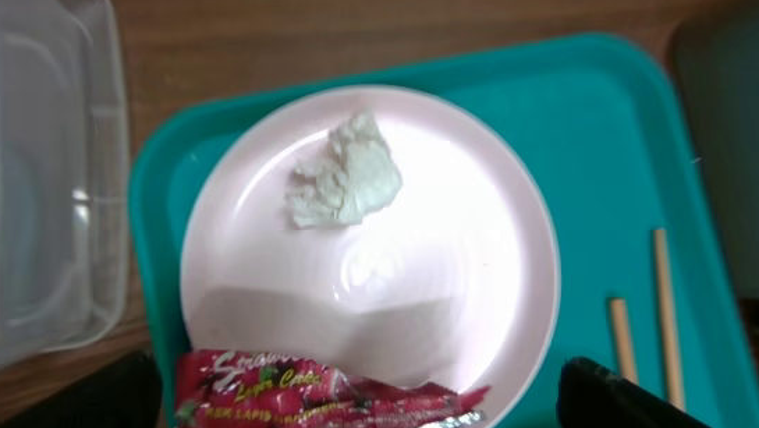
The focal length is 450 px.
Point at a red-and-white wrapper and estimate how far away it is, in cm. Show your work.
Position in the image: (319, 407)
Edge pixels: (180, 407), (474, 407)
Apparent span = 474 − 180 = 294 px
Physical span ≈ 12.6 cm
Depth = focal length × physical span ÷ apparent span = 450 × 12.6 ÷ 294 = 19.3 cm
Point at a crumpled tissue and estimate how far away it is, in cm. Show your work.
Position in the image: (348, 172)
Edge pixels: (289, 210), (388, 149)
Apparent span = √((388 − 289)² + (210 − 149)²) = 116 px
Physical span ≈ 6.0 cm
Depth = focal length × physical span ÷ apparent span = 450 × 6.0 ÷ 116 = 23.3 cm
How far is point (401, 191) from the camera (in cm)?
24.1
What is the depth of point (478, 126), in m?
0.232
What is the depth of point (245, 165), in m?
0.218
